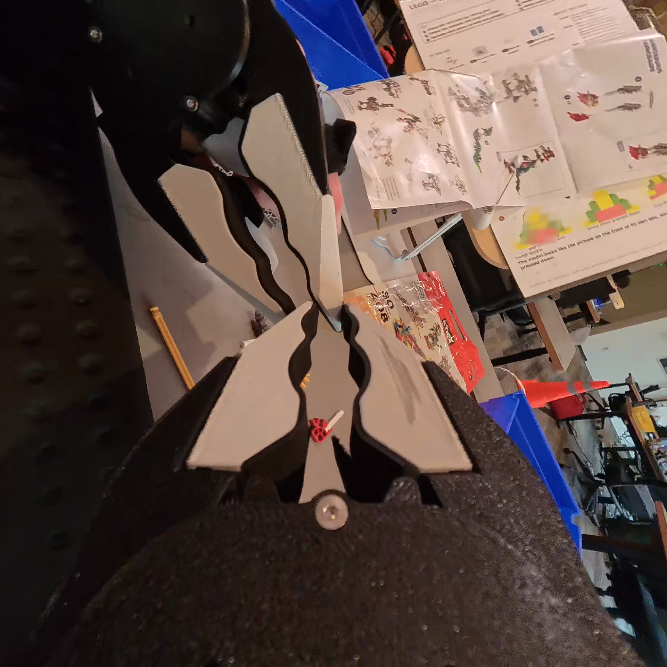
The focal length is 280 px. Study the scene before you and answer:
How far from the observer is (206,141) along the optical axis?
0.135 metres

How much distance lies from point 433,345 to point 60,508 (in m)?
0.476

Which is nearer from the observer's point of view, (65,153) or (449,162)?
(65,153)

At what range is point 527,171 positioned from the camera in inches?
13.85

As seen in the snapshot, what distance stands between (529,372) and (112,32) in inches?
166.83

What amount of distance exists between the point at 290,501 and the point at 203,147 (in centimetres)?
26.3

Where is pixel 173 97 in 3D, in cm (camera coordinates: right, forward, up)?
(-6.4, 11.2, 9.5)

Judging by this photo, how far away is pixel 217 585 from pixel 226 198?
0.440 ft

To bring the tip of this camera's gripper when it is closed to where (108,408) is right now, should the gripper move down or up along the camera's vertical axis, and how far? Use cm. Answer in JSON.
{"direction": "down", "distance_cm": 6.1}

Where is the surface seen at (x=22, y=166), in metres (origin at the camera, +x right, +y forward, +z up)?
(-0.200, 0.179, 0.107)

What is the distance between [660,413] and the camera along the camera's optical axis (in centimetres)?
451.1

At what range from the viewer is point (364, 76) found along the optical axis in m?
0.449

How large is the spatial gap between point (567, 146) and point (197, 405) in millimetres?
499

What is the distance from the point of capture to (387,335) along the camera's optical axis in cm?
10.8

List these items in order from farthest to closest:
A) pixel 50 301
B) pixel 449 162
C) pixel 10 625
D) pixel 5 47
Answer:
pixel 449 162, pixel 5 47, pixel 50 301, pixel 10 625

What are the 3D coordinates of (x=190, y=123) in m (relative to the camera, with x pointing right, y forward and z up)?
(-0.061, 0.120, 0.090)

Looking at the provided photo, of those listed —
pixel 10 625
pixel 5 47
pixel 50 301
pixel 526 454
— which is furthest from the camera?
pixel 526 454

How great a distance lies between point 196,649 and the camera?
37 millimetres

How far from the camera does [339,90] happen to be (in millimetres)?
311

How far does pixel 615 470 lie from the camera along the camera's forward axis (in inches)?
109.42

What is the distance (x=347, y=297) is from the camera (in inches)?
14.95

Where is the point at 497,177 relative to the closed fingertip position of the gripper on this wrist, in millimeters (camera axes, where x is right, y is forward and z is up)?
(199, 188, 175)

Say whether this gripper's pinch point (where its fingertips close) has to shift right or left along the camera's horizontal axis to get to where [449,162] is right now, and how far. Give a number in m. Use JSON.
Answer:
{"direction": "right", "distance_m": 0.127}

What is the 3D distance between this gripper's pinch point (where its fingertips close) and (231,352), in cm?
14.1

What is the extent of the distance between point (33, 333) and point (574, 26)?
26.36 inches

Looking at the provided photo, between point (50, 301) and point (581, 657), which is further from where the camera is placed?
point (50, 301)

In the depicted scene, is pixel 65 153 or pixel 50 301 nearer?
pixel 50 301
